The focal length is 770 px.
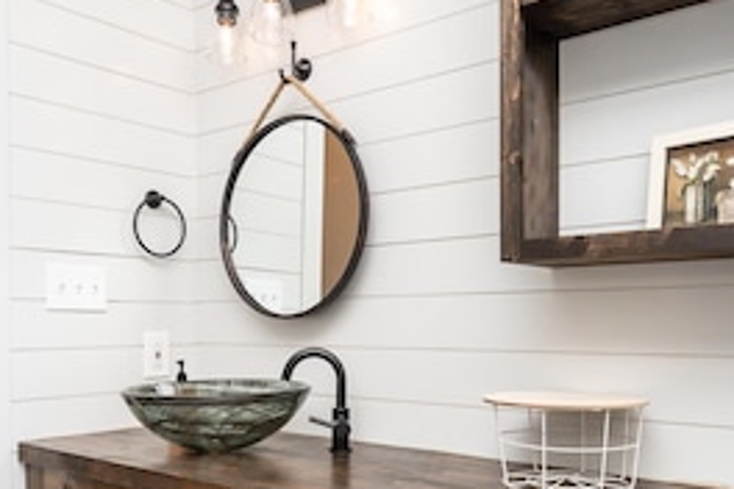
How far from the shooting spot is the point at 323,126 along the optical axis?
211 centimetres

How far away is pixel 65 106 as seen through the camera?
7.13 feet

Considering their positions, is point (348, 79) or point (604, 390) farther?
point (348, 79)

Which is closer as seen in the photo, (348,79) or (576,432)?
(576,432)

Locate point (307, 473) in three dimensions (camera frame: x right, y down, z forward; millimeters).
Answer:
(-126, 488, 1584)

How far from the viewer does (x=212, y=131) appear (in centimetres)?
246

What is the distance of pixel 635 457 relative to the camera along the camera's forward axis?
148 centimetres

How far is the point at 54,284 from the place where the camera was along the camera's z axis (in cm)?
209

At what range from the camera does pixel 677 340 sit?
152 cm

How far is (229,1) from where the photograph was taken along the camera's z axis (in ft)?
7.11

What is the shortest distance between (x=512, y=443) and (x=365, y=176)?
2.58ft

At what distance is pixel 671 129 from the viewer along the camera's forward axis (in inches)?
62.0

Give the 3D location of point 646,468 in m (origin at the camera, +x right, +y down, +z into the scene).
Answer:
(0.57, 0.46, 1.53)

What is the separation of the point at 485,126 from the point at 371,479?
2.80 feet

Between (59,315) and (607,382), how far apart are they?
144cm

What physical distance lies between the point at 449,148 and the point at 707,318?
0.72 metres

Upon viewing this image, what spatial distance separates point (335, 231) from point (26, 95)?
90cm

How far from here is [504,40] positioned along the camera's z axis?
5.22 ft

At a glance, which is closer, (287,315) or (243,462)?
(243,462)

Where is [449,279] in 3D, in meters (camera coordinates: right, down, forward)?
(0.20, 0.09, 1.86)

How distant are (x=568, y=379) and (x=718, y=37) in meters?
0.74
